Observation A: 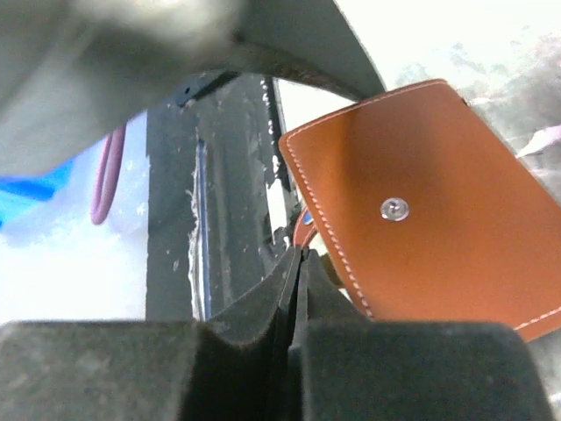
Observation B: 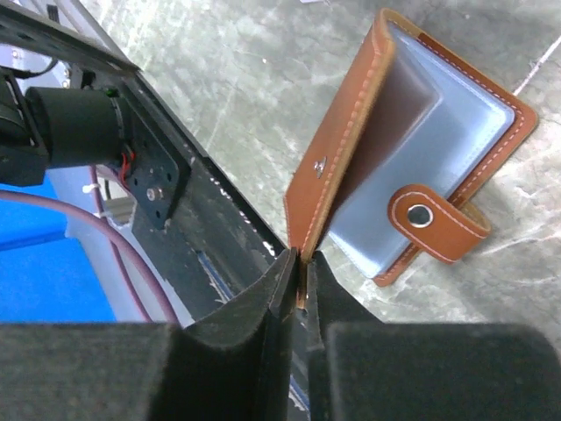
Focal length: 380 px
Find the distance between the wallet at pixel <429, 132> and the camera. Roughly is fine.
About 5 inches.
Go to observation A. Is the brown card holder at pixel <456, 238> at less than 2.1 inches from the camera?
No.
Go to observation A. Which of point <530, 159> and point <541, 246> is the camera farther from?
Point <530, 159> lies farther out.
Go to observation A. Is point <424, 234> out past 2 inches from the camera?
Yes.
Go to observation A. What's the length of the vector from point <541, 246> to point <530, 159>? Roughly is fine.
That's roughly 2 inches.
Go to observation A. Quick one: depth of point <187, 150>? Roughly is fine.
Estimated at 11 inches.
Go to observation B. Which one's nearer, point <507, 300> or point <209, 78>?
Should be point <507, 300>.
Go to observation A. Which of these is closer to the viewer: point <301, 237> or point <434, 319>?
Point <434, 319> is in front.
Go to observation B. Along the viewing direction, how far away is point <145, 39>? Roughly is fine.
Somewhere near 12 inches.
